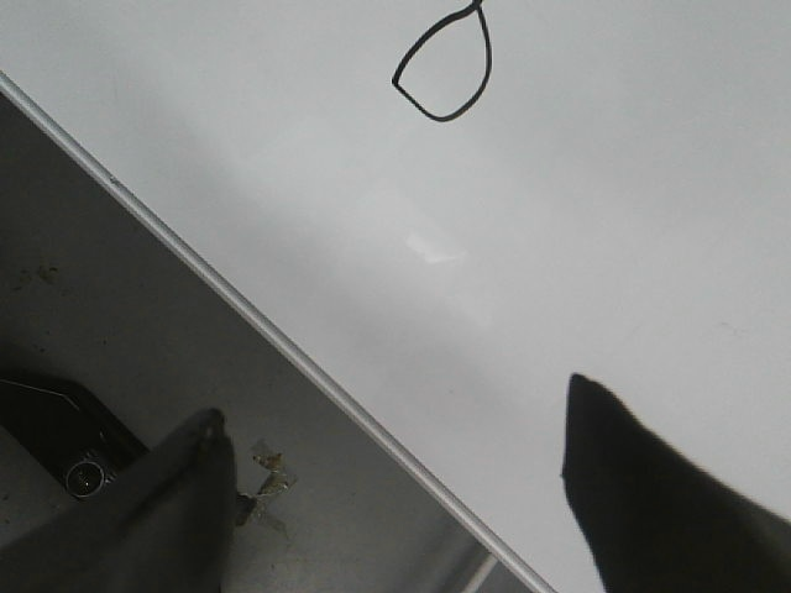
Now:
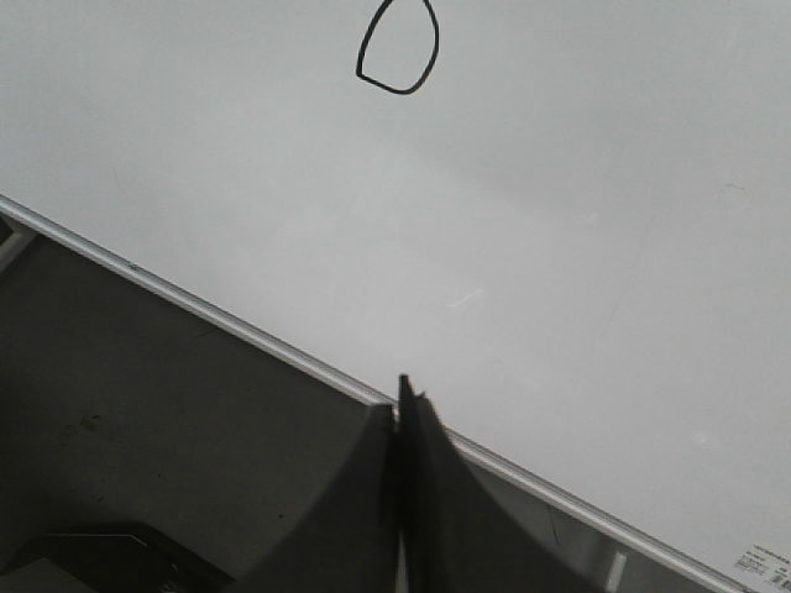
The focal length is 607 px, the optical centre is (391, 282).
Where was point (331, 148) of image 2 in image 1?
[347, 145]
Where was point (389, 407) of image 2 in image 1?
on the gripper
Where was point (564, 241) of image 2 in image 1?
[548, 313]
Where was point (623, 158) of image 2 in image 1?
[631, 262]
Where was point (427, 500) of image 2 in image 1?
on the gripper
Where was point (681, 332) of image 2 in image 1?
hidden
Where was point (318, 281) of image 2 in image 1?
[299, 261]
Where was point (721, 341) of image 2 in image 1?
hidden
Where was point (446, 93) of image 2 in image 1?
[479, 136]
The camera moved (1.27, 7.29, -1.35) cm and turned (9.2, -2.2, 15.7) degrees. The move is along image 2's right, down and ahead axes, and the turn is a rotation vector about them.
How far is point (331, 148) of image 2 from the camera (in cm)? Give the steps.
Match in image 1: (347, 145)
Lens distortion: small
Without the rotation = (347, 145) rotated by (-9.2, 2.2, -15.7) degrees = (349, 257)
Parallax in y = 257 - 148 = 109 px
Pixels from centre = 257 - 282 = -25 px
Depth = (focal length · move down - pixels from centre · move ahead) / parallax = (607 · 7.29 - (-25) · (-1.35)) / 109 = (4425.03 - 33.75) / 109 = 4391.28 / 109 = 40.3 cm
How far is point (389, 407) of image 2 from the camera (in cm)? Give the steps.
Match in image 1: it moves with the camera, so can't triangulate
Estimated depth ≈ 10.8 cm
